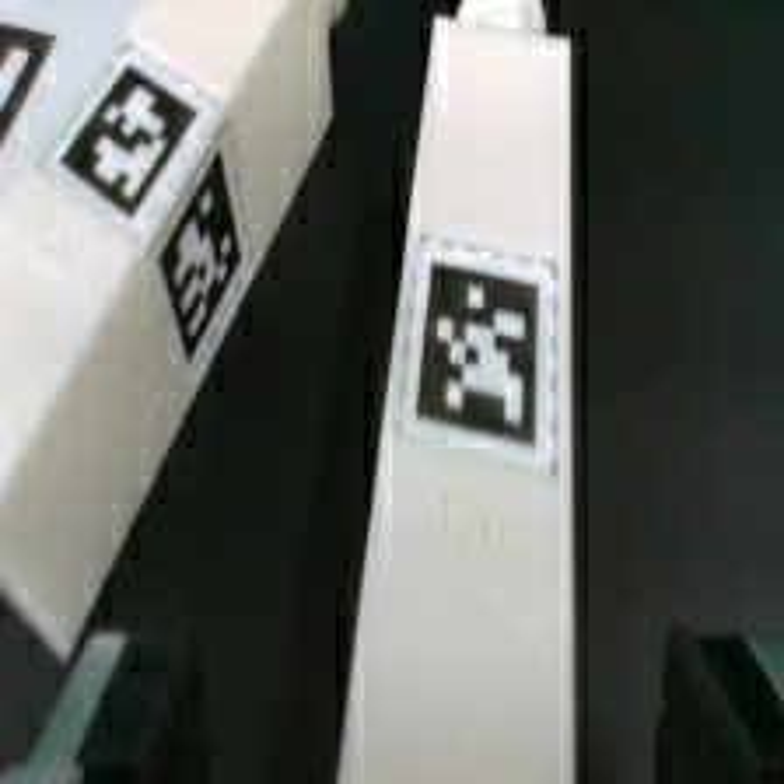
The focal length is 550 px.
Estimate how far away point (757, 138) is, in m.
0.157
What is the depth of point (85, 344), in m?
0.096
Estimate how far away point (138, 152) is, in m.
0.112
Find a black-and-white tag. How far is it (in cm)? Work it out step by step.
Position in the image: (481, 369)
Edge pixels: (412, 346), (555, 360)
Size in pixels = sqrt((555 - 412)^2 + (360 - 346)^2) = 144 px
Actual size ≈ 2.4 cm
Depth = focal length * actual size / size in pixels = 550 * 2.4 / 144 = 9.2 cm
